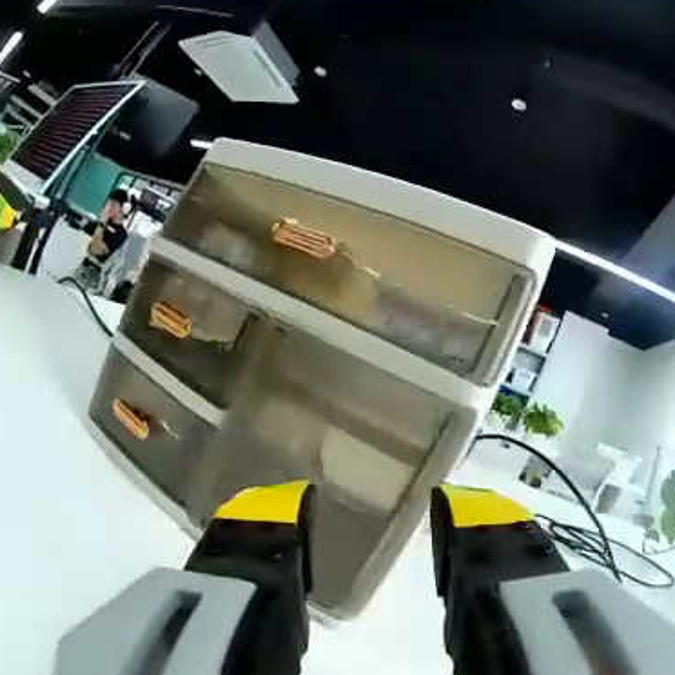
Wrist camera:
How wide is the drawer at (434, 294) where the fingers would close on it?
2 inches.
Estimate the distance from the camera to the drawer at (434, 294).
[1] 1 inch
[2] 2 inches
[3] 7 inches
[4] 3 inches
[3] 7 inches
